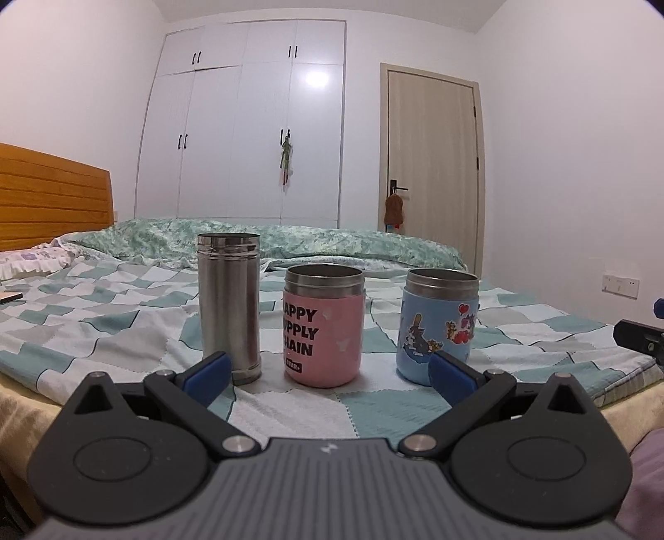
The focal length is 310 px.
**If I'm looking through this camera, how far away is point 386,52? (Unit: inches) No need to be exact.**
85

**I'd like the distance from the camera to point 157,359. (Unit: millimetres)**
302

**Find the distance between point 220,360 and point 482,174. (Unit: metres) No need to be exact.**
2.76

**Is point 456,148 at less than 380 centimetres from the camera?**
yes

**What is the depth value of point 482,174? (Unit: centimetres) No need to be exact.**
235

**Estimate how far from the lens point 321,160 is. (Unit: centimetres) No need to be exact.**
228

